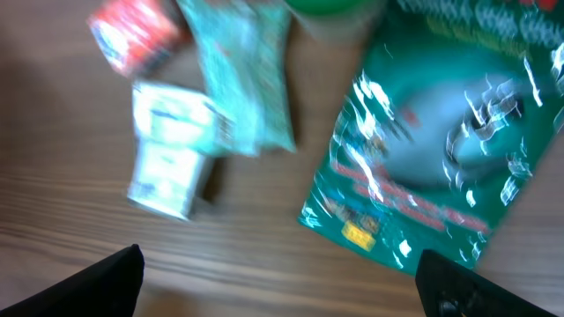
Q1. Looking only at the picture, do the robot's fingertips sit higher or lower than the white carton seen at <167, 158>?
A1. lower

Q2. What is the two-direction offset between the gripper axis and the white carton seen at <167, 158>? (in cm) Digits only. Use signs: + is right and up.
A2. [-10.4, -4.0]

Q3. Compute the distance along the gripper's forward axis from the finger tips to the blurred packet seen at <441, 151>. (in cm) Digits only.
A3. 11.2

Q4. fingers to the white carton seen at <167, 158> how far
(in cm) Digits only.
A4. 20.1

